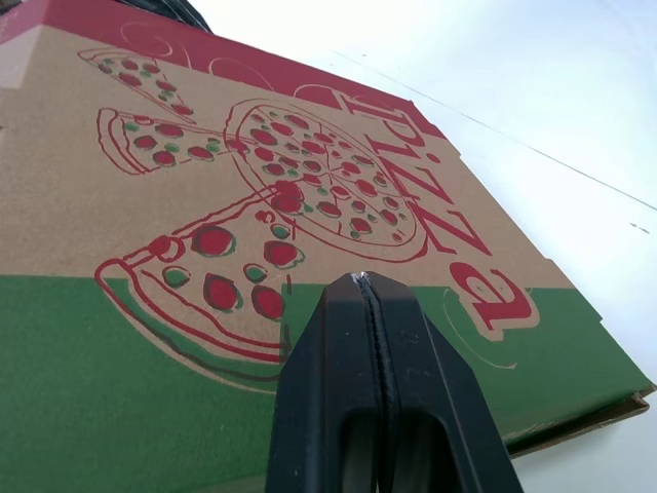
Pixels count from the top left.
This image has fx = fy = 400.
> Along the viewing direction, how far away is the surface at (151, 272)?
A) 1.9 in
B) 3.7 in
B
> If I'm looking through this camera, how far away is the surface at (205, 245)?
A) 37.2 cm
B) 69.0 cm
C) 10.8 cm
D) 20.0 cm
C
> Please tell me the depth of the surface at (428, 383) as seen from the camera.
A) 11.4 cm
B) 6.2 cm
B
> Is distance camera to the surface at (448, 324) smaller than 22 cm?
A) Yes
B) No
A
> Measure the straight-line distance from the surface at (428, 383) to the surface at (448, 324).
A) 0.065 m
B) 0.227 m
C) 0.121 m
A
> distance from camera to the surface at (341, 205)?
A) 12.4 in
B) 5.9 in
B
